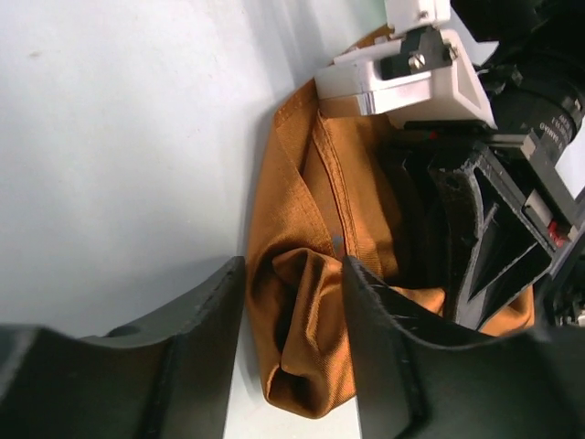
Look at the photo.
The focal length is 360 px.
Can you see whether point (453,324) or the napkin at pixel (306,311) is farther from the camera? Answer: The napkin at pixel (306,311)
Checking: how far is point (553,43) from my camera right now in m? Answer: Around 0.180 m
Which is at less depth: point (111,80) or point (442,188)? Answer: Point (111,80)
So how far away from us is point (157,107) in this picture in m? Answer: Around 0.131 m
How much extra depth does point (291,85) have over point (143,151) in m? Answer: Around 0.042 m
Please determine how far apart point (442,188) and the napkin at pixel (306,311) are. (Unit: m) Answer: Around 0.086 m
